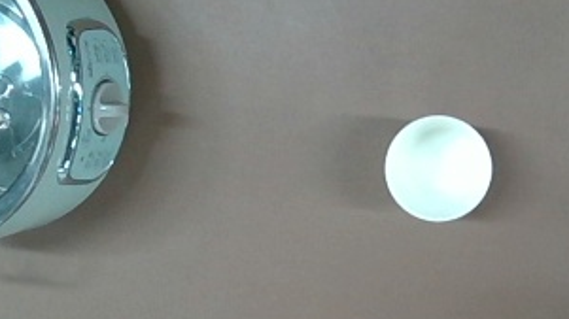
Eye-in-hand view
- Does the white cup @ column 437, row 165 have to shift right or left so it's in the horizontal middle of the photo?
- Left
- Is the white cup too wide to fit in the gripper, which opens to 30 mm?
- Yes
